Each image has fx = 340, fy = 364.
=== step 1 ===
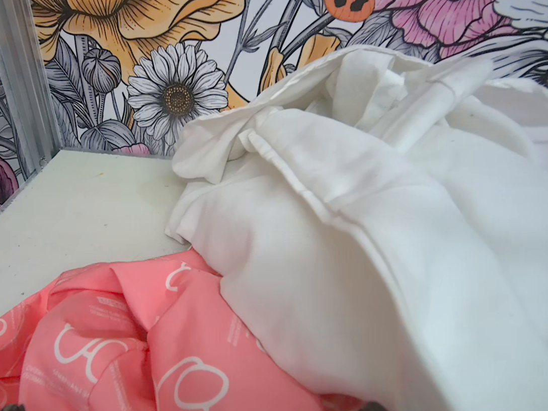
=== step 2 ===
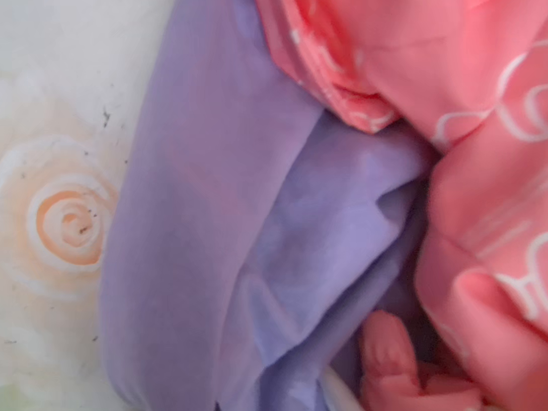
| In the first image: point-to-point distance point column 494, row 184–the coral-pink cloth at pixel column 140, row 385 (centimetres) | 18.2 |
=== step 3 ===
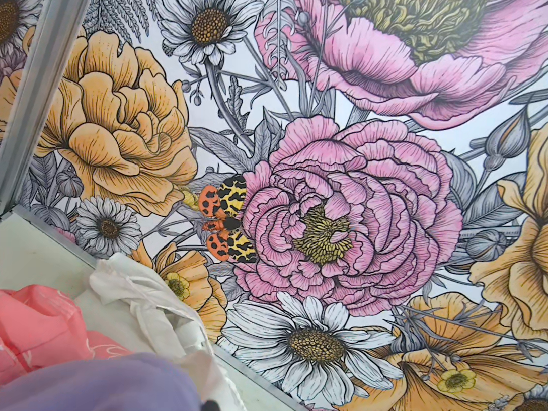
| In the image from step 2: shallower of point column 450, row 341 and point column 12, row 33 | point column 12, row 33 |
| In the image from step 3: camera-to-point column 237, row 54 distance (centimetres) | 47.4 |
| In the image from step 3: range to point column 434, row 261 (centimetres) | 60.2 |
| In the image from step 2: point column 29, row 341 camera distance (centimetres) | 9.6 |
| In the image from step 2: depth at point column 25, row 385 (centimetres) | 9.4 |
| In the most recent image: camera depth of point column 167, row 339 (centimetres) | 44.3 |
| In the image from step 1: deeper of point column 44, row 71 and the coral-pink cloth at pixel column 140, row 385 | point column 44, row 71 |
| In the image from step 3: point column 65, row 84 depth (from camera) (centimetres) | 48.0 |
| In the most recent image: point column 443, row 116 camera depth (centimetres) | 51.6 |
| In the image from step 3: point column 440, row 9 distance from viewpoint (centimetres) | 46.7 |
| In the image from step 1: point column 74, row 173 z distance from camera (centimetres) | 36.6 |
